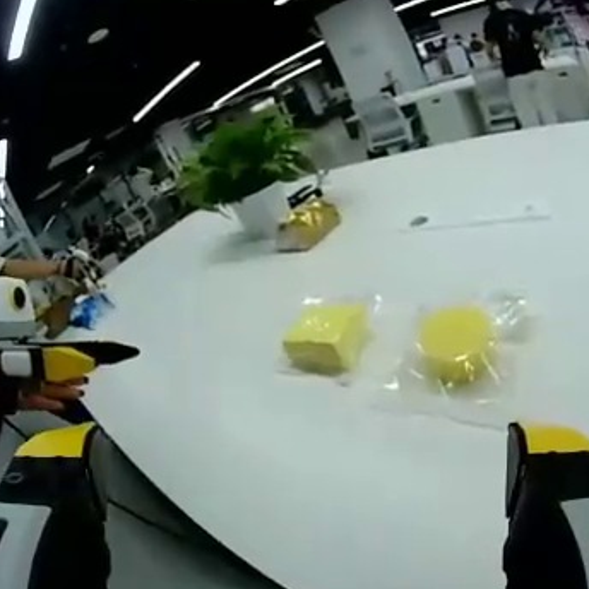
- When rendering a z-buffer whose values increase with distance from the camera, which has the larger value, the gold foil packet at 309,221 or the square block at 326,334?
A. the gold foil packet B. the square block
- A
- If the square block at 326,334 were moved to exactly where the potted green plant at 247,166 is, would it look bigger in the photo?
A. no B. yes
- A
